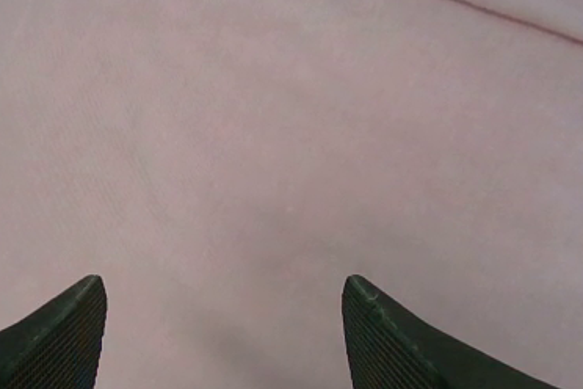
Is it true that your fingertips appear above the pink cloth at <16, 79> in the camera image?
No.
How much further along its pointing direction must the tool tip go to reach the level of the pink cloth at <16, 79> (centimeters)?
13.4 centimeters.
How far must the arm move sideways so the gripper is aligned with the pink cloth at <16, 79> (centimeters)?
9.1 centimeters to the left.
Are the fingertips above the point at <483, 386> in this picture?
Yes.
